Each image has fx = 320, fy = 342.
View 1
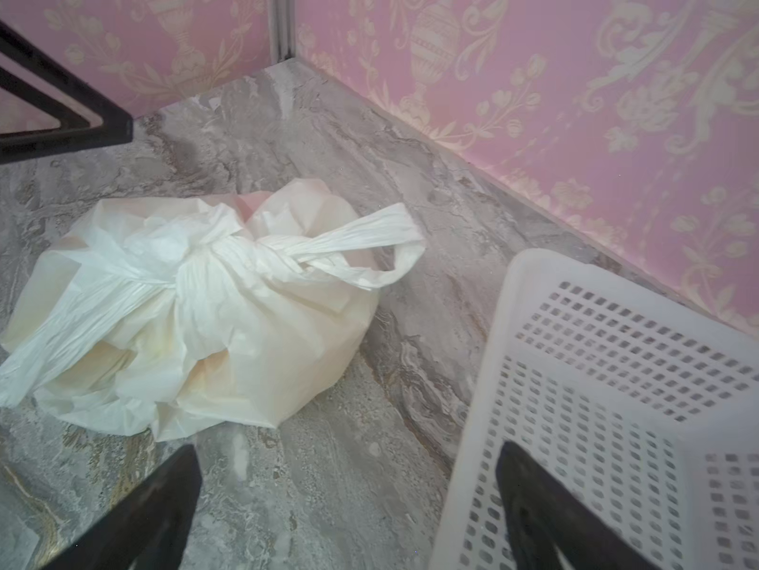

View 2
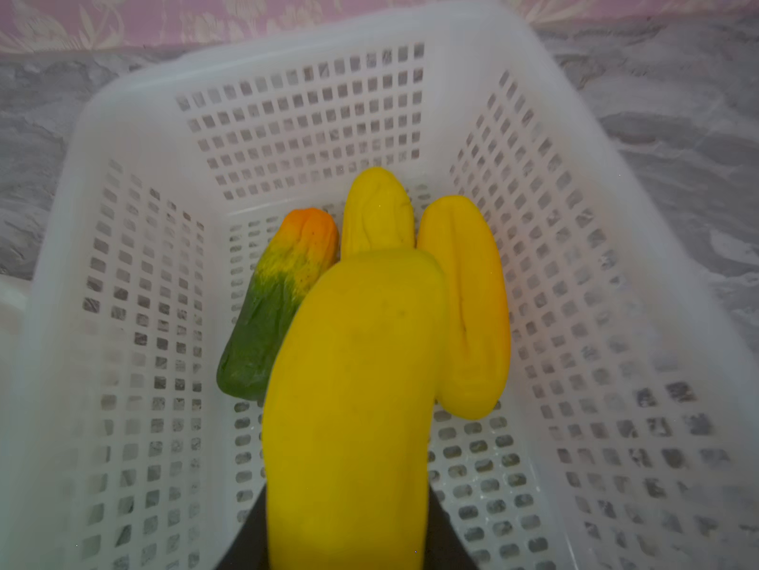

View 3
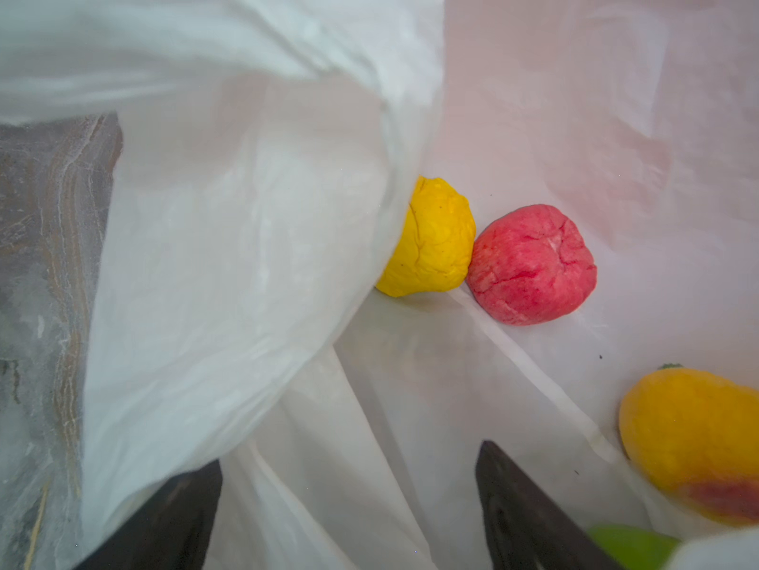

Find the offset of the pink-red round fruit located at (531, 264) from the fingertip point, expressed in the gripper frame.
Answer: 0.111m to the right, then 0.010m up, then 0.108m forward
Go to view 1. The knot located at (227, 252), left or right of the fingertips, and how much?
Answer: 0.069m to the left
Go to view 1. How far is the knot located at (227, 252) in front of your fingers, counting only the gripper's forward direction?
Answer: 0.117m
